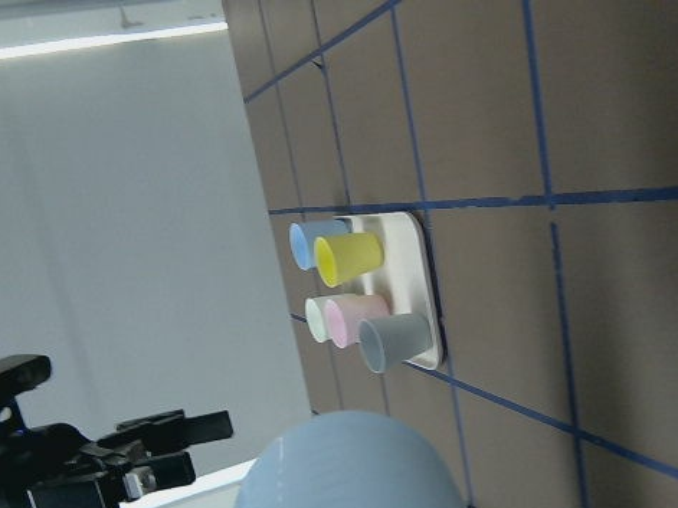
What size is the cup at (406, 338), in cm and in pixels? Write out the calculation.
Real size ~ 10.2 cm
Endpoints: (362, 348), (431, 334)
Apparent size = sqrt((431 - 362)**2 + (348 - 334)**2) = 70 px
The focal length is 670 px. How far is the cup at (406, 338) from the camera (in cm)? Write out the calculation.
Distance from the camera = focal length * real size / apparent size = 670 * 10.2 / 70 = 97.6 cm
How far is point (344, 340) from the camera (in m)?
1.03
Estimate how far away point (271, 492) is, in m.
0.17
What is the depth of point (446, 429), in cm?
97.1
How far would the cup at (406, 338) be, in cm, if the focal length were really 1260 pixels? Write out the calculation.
Distance from the camera = focal length * real size / apparent size = 1260 * 10.2 / 70 = 183.6 cm
